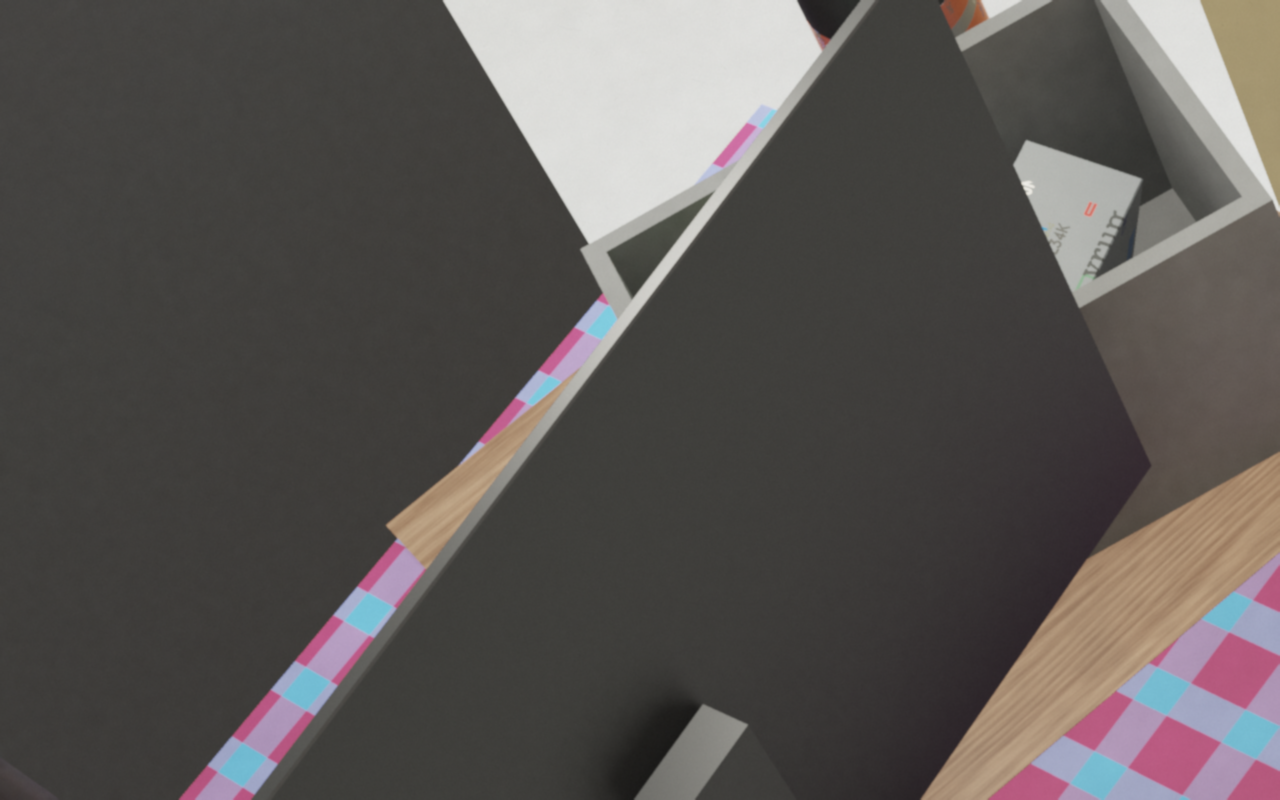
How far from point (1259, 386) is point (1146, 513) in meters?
0.089

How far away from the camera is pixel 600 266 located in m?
1.958

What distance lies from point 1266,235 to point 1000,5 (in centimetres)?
153.7

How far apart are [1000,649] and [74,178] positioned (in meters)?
0.748

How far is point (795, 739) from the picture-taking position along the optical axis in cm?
168.9

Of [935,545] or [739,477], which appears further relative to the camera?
[935,545]

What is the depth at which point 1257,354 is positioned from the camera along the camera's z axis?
1.892 metres

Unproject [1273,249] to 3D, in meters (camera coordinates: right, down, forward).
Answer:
(0.302, -0.072, 1.845)

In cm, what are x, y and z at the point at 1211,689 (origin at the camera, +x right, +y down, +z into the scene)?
(27.7, 14.0, 187.8)

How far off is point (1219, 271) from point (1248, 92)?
777 millimetres

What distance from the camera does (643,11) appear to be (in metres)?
3.513

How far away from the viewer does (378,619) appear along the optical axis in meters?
2.102

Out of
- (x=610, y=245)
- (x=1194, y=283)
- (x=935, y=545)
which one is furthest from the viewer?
(x=610, y=245)

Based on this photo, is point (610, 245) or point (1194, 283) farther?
point (610, 245)

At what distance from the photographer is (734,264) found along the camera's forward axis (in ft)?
5.096

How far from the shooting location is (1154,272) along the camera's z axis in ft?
5.995

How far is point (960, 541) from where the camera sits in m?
1.741

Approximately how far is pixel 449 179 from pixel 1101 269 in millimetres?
715

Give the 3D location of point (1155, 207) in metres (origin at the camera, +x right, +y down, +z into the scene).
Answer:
(0.276, -0.103, 2.070)

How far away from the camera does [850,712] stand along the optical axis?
1.715m

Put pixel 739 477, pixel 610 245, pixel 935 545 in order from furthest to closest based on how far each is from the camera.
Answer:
pixel 610 245 > pixel 935 545 > pixel 739 477

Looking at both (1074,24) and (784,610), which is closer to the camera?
(784,610)

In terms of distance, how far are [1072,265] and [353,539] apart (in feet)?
2.629
